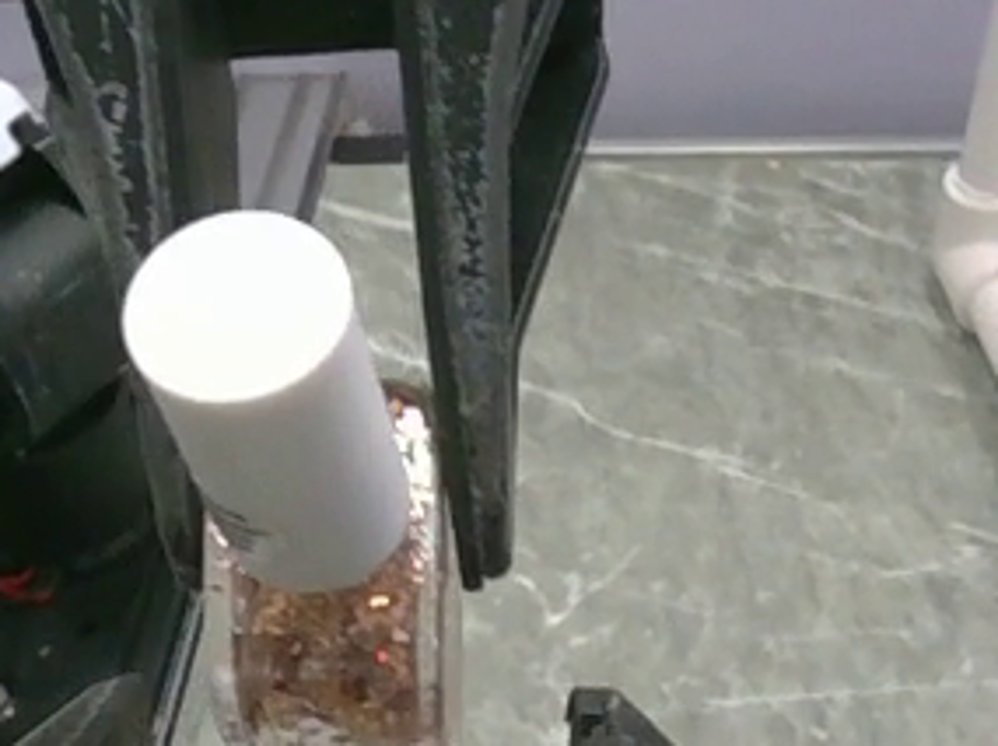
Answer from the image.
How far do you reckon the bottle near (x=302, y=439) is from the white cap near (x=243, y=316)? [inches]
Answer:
0.4 in
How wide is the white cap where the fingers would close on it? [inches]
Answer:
0.6 in
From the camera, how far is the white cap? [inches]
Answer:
3.9 in
